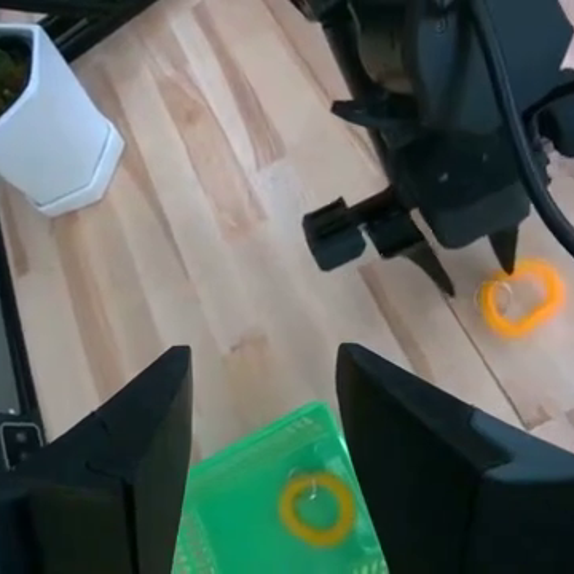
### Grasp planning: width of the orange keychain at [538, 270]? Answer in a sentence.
It's about 4.1 centimetres across.

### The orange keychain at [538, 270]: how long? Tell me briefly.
5.8 centimetres or so.

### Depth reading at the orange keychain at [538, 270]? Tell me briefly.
About 36.1 centimetres.

